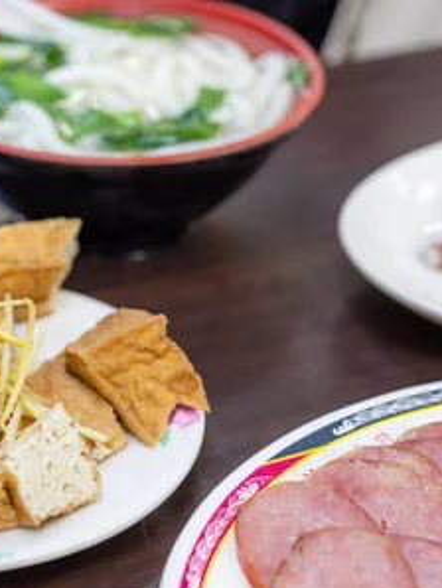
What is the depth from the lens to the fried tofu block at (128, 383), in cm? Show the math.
Edges: (86, 332), (158, 443)
Physical size parallel to the image plane: about 3.8 cm
Apparent size = sqrt((158 - 86)^2 + (443 - 332)^2) = 132 px
Focal length: about 2200 px
Distance = focal length * physical size / apparent size = 2200 * 3.8 / 132 = 63.3 cm
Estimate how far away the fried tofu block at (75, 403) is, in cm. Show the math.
Edges: (39, 366), (120, 450)
Physical size parallel to the image plane: about 3.4 cm
Apparent size = sqrt((120 - 39)^2 + (450 - 366)^2) = 117 px
Distance = focal length * physical size / apparent size = 2200 * 3.4 / 117 = 63.9 cm
